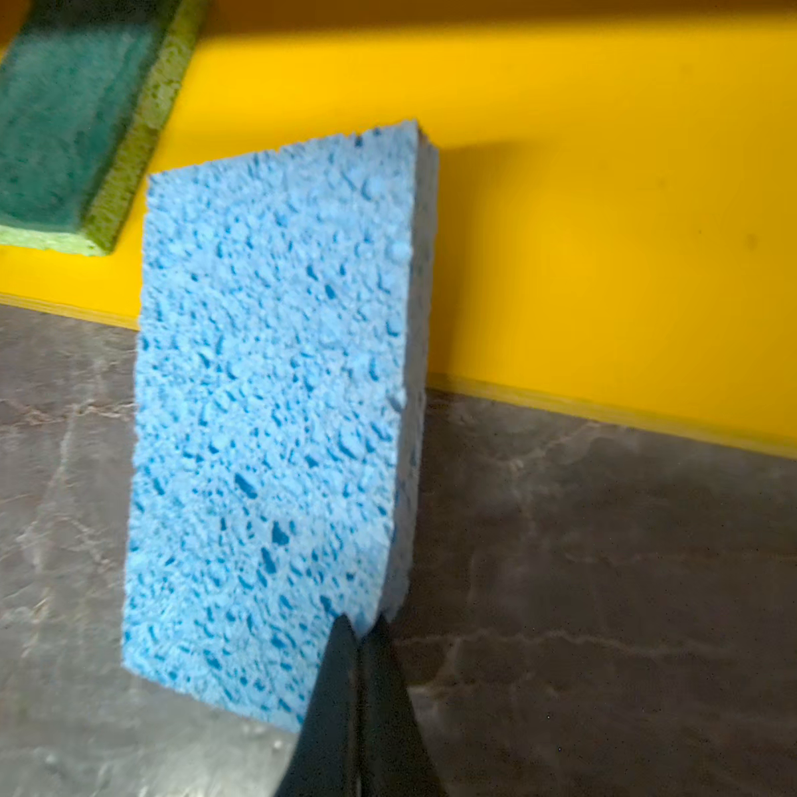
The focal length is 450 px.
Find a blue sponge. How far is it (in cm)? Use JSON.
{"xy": [273, 414], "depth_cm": 9.7}
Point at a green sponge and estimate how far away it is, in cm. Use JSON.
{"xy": [52, 158], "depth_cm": 14.9}
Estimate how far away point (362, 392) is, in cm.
8.8
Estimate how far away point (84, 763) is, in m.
0.123
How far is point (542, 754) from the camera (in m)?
0.099
